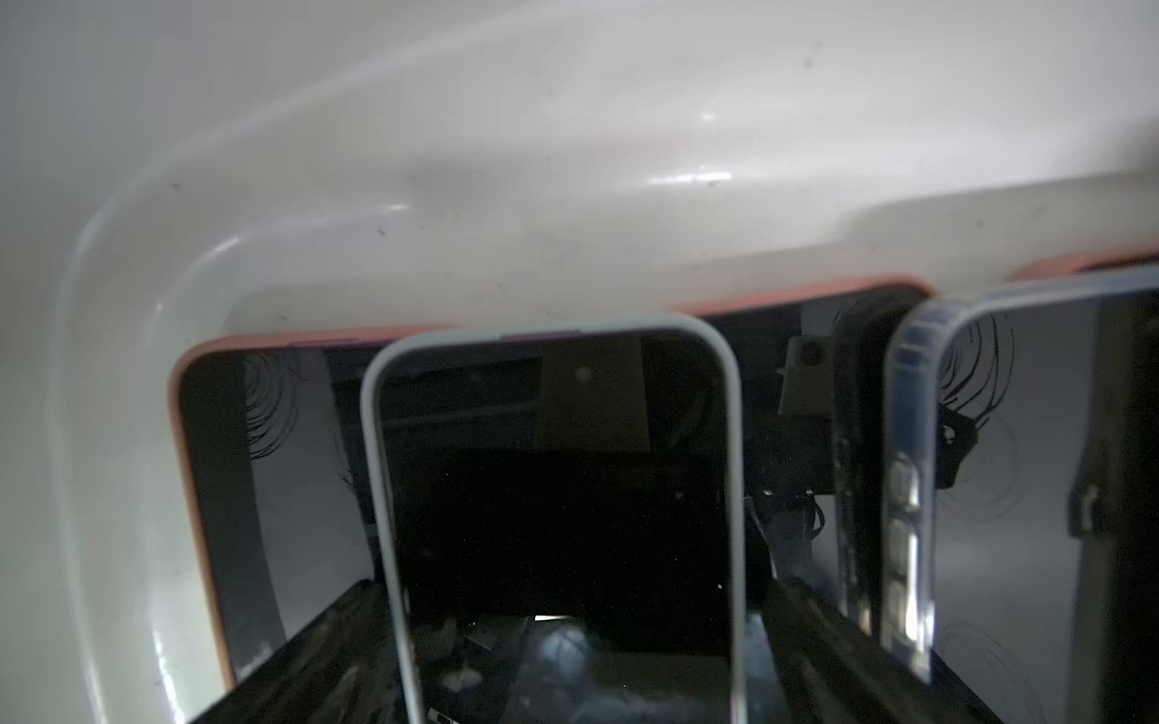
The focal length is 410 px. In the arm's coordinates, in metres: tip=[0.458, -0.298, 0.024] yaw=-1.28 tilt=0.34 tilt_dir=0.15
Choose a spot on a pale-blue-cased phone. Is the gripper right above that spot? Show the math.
Pale-blue-cased phone: at (559, 501)
Where the gripper would land: (575, 595)
Offset right in the picture ≈ -0.003 m
Offset up in the picture ≈ 0.027 m
Picture right, in the arm's axes = (cos(yaw), sin(yaw)) = (cos(-1.28), sin(-1.28)) = (0.287, -0.958)
Picture up, in the arm's axes = (-sin(yaw), cos(yaw)) = (0.958, 0.287)
Move = offset right · picture right + offset up · picture up = -0.003 · (0.287, -0.958) + 0.027 · (0.958, 0.287) = (0.025, 0.011) m
Target = tip + move = (0.458, -0.298) + (0.025, 0.011) = (0.483, -0.287) m
Distance to move = √(0.025² + 0.011²) = 0.027 m
Lined up (within 0.02 m)? 0.027 ≥ 0.02, so no
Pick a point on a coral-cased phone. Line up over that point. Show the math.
Coral-cased phone: at (213, 501)
Where the gripper would land: (575, 595)
Offset right in the picture ≈ -0.082 m
Offset up in the picture ≈ 0.022 m
Picture right, in the arm's axes = (cos(yaw), sin(yaw)) = (cos(-1.28), sin(-1.28)) = (0.287, -0.958)
Picture up, in the arm's axes = (-sin(yaw), cos(yaw)) = (0.958, 0.287)
Move = offset right · picture right + offset up · picture up = -0.082 · (0.287, -0.958) + 0.022 · (0.958, 0.287) = (-0.002, 0.085) m
Target = tip + move = (0.458, -0.298) + (-0.002, 0.085) = (0.456, -0.213) m
Distance to move = √((-0.002)² + 0.085²) = 0.085 m
Lined up already (within 0.02 m)? 0.085 ≥ 0.02, so no
